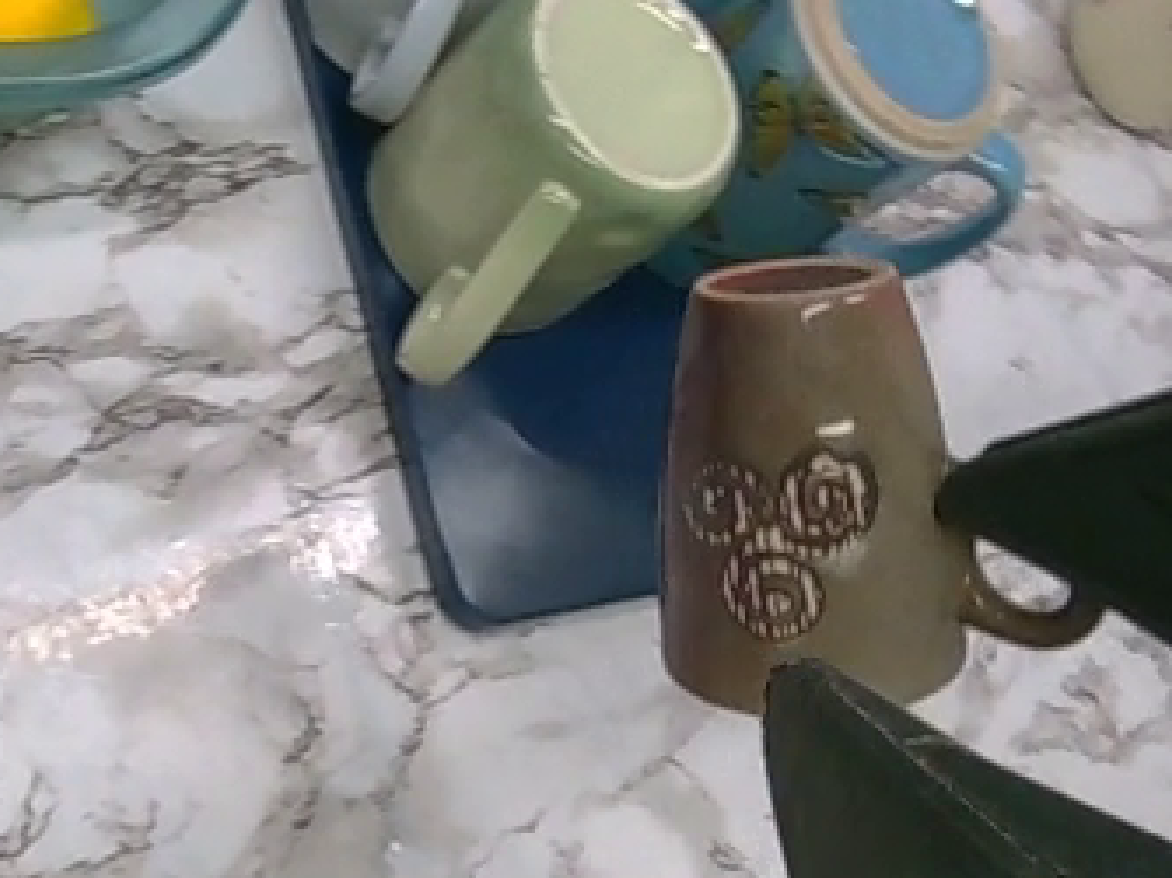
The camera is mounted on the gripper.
1. If a person has spotted the blue mug at (862, 57), is looking leftward in the picture the right advice for finding the pale green mug at (568, 145)?
(A) no
(B) yes
(B)
2. In the horizontal range covered by the blue mug at (862, 57) and the pale green mug at (568, 145), is the pale green mug at (568, 145) at the right or left end?
(A) right
(B) left
(B)
